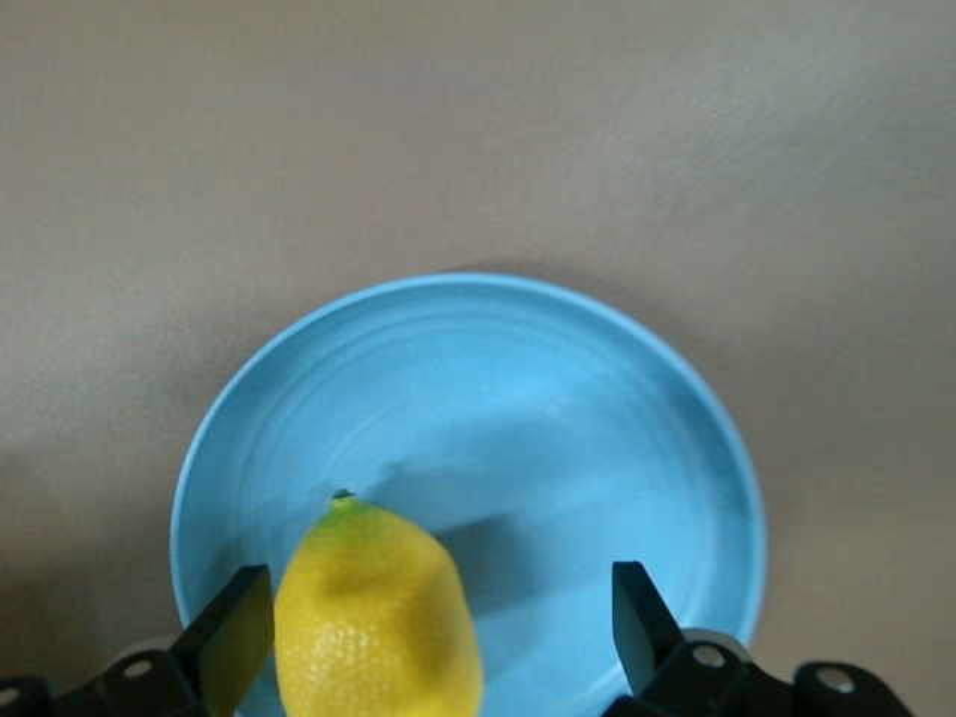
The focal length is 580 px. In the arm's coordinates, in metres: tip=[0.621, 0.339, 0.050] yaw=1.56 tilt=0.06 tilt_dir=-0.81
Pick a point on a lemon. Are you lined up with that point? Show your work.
Lemon: at (377, 641)
Going straight down, the gripper lands at: (449, 539)
Error right in the picture ≈ -0.017 m
Error up in the picture ≈ -0.013 m
Picture right, in the arm's axes = (cos(yaw), sin(yaw)) = (cos(1.56), sin(1.56)) = (0.011, 1.000)
Picture up, in the arm's axes = (-sin(yaw), cos(yaw)) = (-1.000, 0.011)
Move = error right * picture right + error up * picture up = -0.017 * (0.011, 1.000) + (-0.013) * (-1.000, 0.011) = (0.013, -0.017) m
Target = tip + move = (0.621, 0.339) + (0.013, -0.017) = (0.634, 0.322) m
Distance to move = sqrt(0.013^2 + (-0.017)^2) = 0.021 m
Lined up (within 0.02 m)? 0.021 >= 0.02, so no
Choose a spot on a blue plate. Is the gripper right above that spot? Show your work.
Blue plate: at (505, 411)
Going straight down, the gripper lands at: (449, 539)
Error right in the picture ≈ 0.019 m
Error up in the picture ≈ 0.037 m
Picture right, in the arm's axes = (cos(yaw), sin(yaw)) = (cos(1.56), sin(1.56)) = (0.011, 1.000)
Picture up, in the arm's axes = (-sin(yaw), cos(yaw)) = (-1.000, 0.011)
Move = error right * picture right + error up * picture up = 0.019 * (0.011, 1.000) + 0.037 * (-1.000, 0.011) = (-0.037, 0.019) m
Target = tip + move = (0.621, 0.339) + (-0.037, 0.019) = (0.584, 0.358) m
Distance to move = sqrt((-0.037)^2 + 0.019^2) = 0.042 m
Lined up (within 0.02 m)? 0.042 >= 0.02, so no
